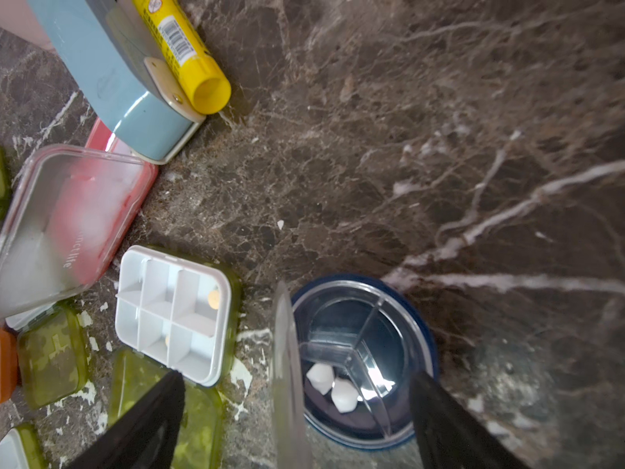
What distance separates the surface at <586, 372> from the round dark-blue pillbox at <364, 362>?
I'd say 8.2 centimeters.
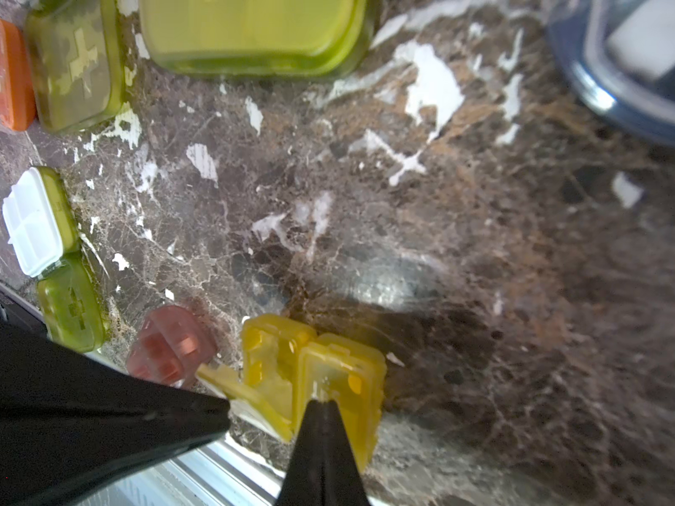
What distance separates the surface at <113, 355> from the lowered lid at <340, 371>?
I'd say 22.9 centimeters.
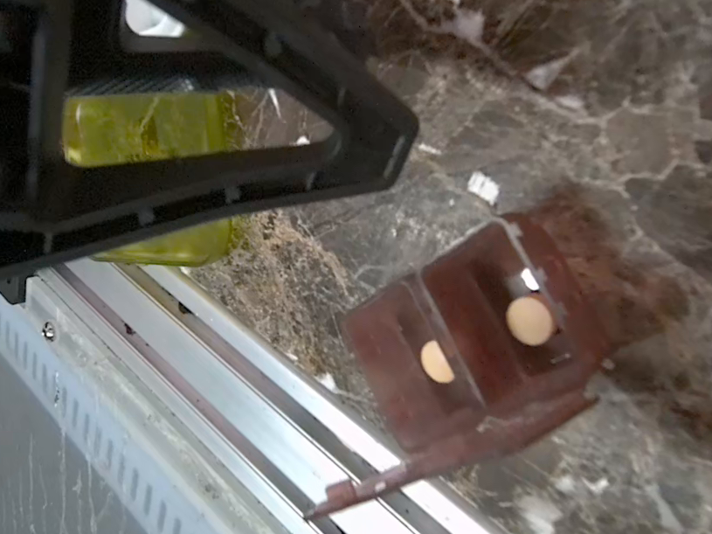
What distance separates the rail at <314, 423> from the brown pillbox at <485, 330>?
I'd say 8.9 centimeters.
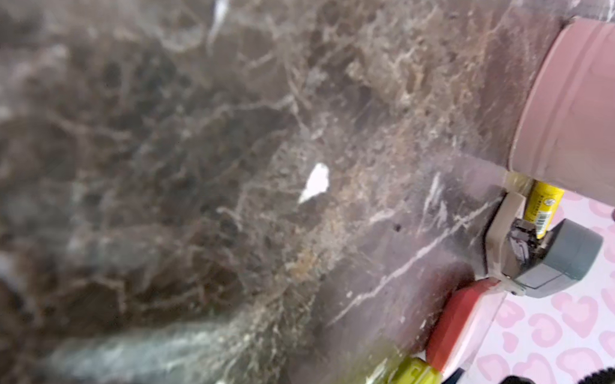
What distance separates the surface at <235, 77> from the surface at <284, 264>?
I'd say 4.6 centimeters.
